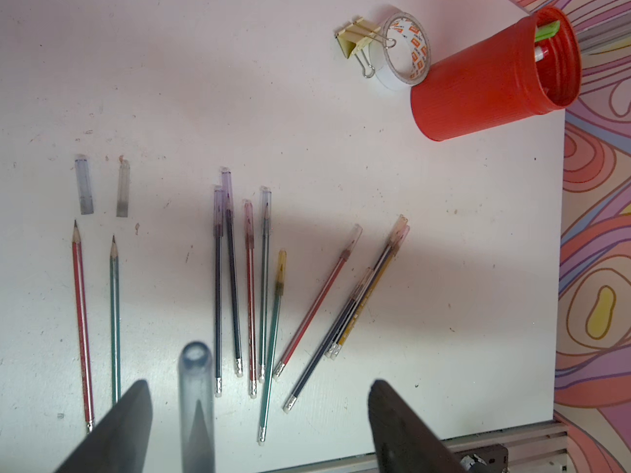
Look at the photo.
Query: How much extra depth does the tape roll at <404, 52> have over the binder clip at <355, 36>? Report lengths in cm.
Result: by 7.7 cm
Query: How far apart are the tape roll at <404, 52> and the binder clip at <355, 36> in real space, point to point? Report lengths in cm.
Result: Roughly 11.0 cm in a straight line.
Query: The point at <264, 54> vs the point at <436, 239>: is the first one nearer the camera? (Y/N)
Result: Y
Query: What's the distance from my viewpoint to the point at <113, 131>? Report lengths in cm.
Result: About 27.8 cm.
Query: How far is it from the point at <436, 239> over to the point at <175, 81>? Report lengths in cm.
Result: approx 41.8 cm
